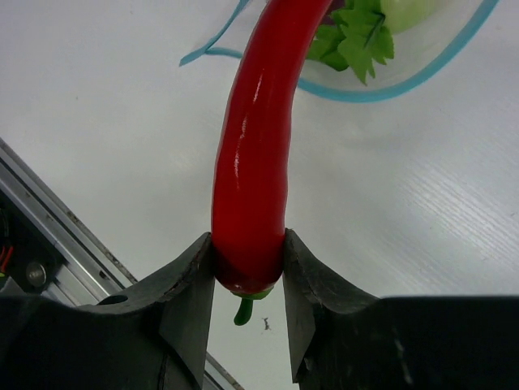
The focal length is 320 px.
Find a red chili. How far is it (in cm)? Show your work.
Pixel: (251, 183)
Edge pixels: (220, 143), (288, 155)
Size in the image = sqrt((288 - 220)**2 + (155 - 143)**2) = 69 px
Actual size ~ 2.6 cm
Distance = focal length * actual size / size in the image = 320 * 2.6 / 69 = 12.1 cm
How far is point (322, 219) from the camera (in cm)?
28.1
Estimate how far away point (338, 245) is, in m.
0.279
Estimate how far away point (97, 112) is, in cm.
33.7
